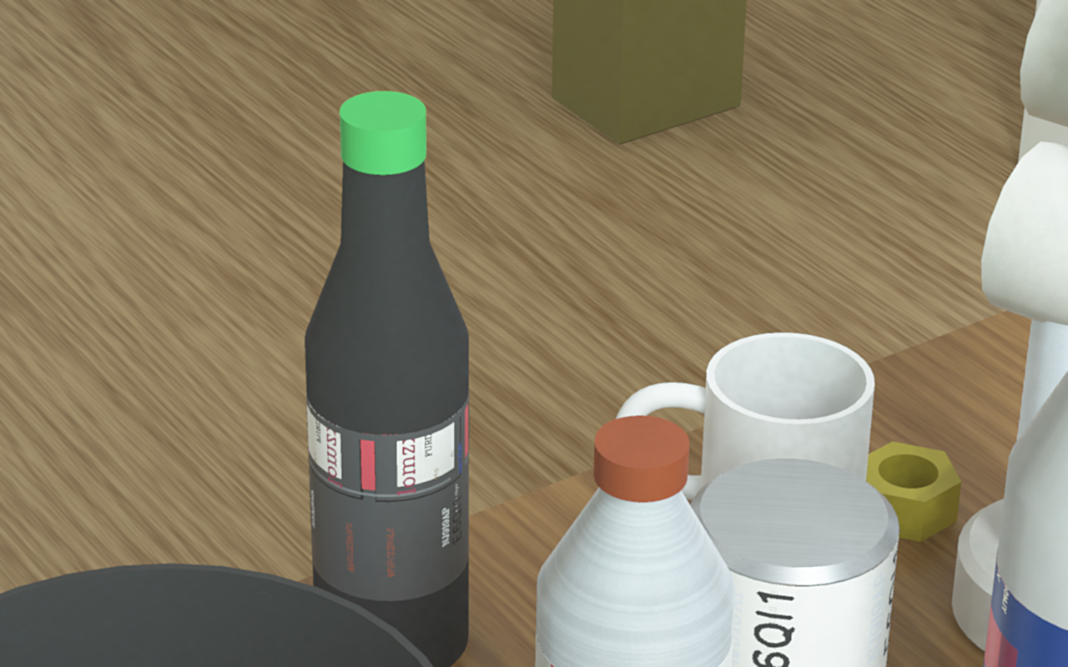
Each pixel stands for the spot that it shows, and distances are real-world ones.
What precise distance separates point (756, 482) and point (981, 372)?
29.5cm

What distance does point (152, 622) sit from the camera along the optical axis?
0.986 m

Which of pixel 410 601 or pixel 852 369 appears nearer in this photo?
pixel 410 601

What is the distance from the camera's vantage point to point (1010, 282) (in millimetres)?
1050

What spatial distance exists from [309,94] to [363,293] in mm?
1823

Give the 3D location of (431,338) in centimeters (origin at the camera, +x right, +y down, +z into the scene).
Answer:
(-3.7, 0.2, 103.6)

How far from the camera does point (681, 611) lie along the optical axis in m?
0.920

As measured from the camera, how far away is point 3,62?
2.881m

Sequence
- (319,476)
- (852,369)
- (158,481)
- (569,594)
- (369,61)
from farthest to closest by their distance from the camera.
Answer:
(369,61) → (158,481) → (852,369) → (319,476) → (569,594)

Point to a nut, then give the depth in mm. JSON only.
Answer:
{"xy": [916, 488], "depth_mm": 1214}

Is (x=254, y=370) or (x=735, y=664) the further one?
(x=254, y=370)

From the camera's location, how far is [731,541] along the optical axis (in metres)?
1.001

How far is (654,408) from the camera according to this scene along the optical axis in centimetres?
116.4

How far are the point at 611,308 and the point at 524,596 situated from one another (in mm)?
1354

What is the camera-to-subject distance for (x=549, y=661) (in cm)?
94.1

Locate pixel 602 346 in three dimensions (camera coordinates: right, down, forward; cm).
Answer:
(5.8, 1.1, 244.7)

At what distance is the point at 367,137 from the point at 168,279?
5.101 ft

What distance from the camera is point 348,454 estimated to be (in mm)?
1053
